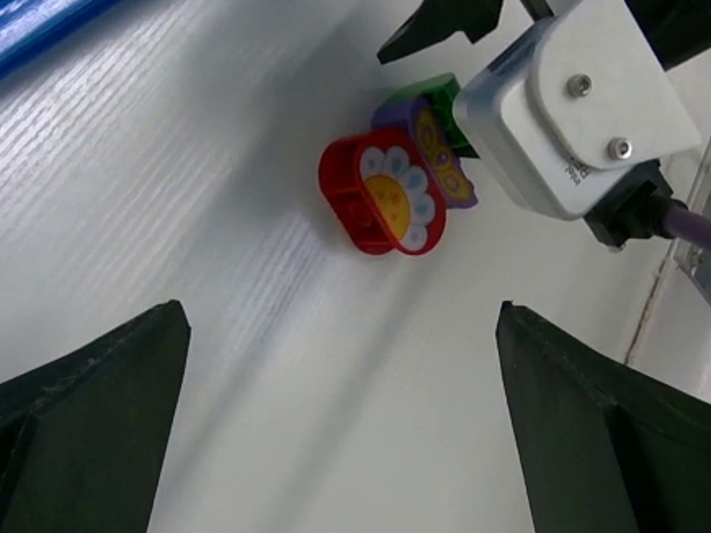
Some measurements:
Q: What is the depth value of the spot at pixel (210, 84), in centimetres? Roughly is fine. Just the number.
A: 27
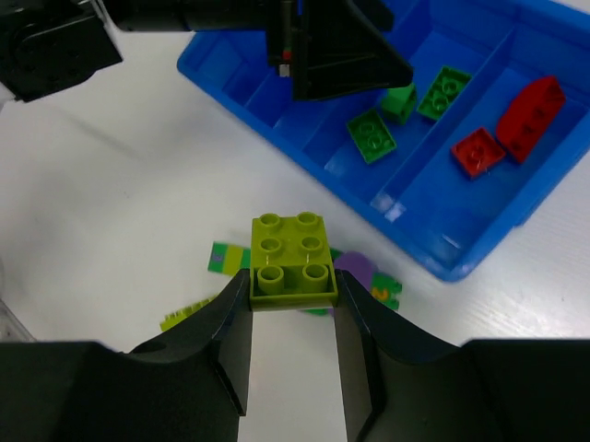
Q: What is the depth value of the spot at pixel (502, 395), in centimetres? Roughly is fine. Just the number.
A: 3
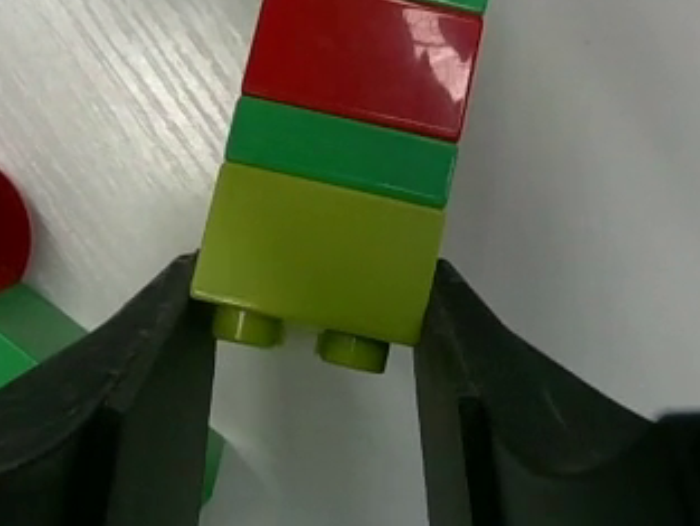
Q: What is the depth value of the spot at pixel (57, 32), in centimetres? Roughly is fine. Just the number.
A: 18
